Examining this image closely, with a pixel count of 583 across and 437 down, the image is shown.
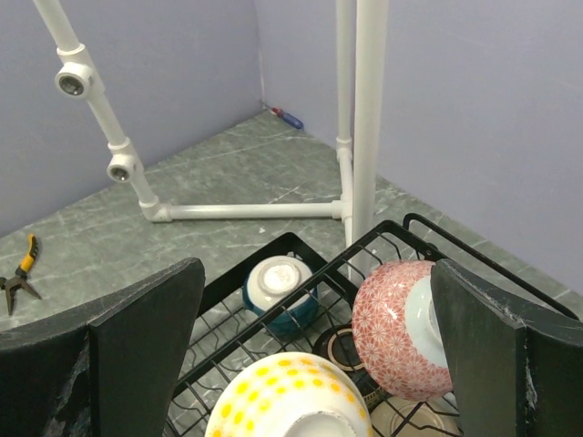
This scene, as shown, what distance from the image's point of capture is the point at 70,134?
78.1 centimetres

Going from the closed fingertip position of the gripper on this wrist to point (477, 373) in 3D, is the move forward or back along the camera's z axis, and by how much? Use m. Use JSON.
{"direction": "back", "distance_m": 0.052}

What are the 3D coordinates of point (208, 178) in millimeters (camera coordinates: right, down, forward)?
(-172, -83, 852)

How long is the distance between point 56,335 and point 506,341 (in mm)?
90

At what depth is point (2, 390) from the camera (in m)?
0.064

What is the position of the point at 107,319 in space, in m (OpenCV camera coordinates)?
(-0.040, 0.022, 0.091)

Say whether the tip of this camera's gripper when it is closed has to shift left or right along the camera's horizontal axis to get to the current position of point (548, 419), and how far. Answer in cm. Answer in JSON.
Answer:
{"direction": "right", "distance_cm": 3.5}

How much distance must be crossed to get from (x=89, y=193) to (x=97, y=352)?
2.836ft

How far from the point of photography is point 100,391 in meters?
0.088

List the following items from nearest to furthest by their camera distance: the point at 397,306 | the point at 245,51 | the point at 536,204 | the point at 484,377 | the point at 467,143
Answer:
1. the point at 484,377
2. the point at 397,306
3. the point at 536,204
4. the point at 467,143
5. the point at 245,51

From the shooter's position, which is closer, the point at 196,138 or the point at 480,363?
the point at 480,363

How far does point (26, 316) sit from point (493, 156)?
30.30 inches

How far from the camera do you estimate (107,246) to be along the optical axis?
0.739 metres

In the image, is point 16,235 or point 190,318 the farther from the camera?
point 16,235

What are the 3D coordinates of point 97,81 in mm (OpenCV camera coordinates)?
(-263, -187, 563)

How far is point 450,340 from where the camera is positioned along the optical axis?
0.120m

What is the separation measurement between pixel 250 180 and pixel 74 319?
75.4 cm

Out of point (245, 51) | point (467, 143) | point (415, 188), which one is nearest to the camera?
point (467, 143)

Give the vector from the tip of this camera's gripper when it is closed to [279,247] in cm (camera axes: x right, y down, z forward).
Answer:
(-2.8, 2.7, 47.7)

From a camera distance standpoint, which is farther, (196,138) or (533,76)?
(196,138)

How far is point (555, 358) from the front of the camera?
0.204ft

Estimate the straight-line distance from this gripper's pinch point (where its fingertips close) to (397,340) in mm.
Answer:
163

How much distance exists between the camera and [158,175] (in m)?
0.874

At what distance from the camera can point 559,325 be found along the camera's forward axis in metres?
0.075

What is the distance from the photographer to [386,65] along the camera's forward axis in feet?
2.218

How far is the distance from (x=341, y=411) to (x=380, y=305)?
8.2cm
